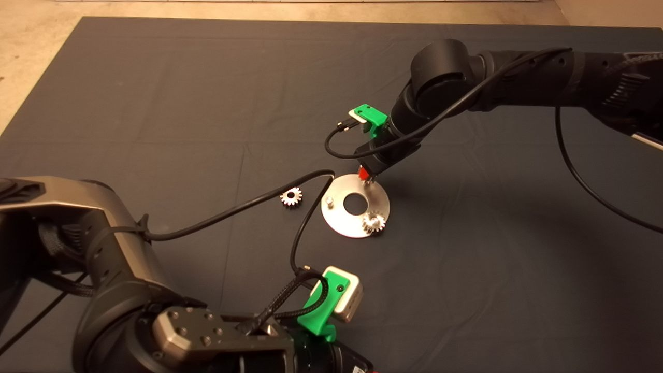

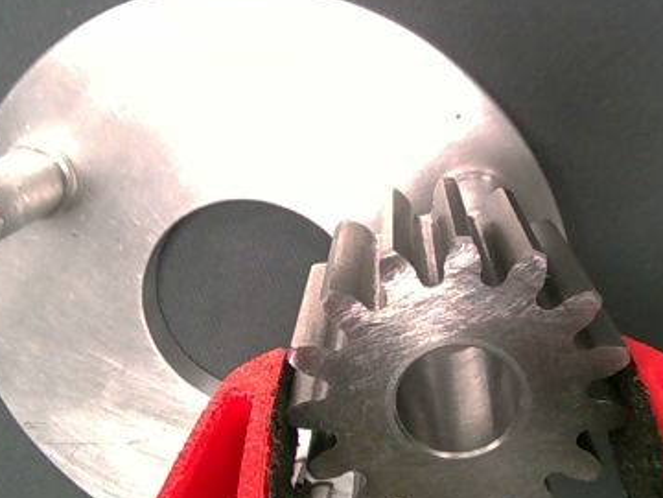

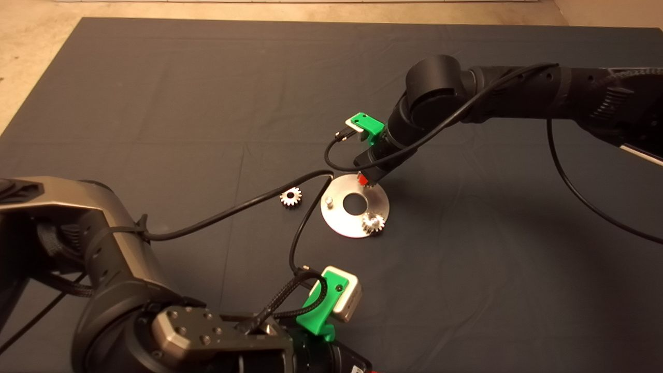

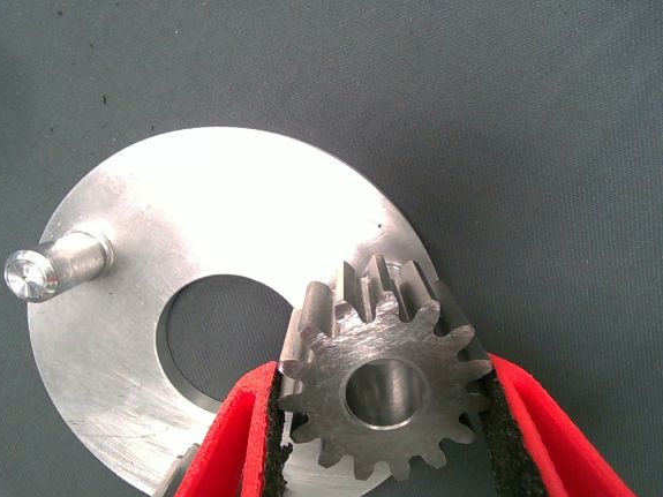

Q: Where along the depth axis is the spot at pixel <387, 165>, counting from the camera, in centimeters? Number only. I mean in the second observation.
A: 14.3
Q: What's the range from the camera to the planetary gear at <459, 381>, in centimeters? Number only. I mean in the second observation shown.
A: 8.8
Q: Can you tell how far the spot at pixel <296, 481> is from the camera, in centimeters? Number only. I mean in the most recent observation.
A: 15.2
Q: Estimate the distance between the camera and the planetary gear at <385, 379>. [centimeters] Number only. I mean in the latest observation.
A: 8.9
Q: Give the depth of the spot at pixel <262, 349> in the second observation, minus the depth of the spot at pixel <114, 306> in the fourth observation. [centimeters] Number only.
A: 2.8
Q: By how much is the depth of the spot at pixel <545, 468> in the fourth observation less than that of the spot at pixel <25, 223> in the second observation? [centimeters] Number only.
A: 8.0
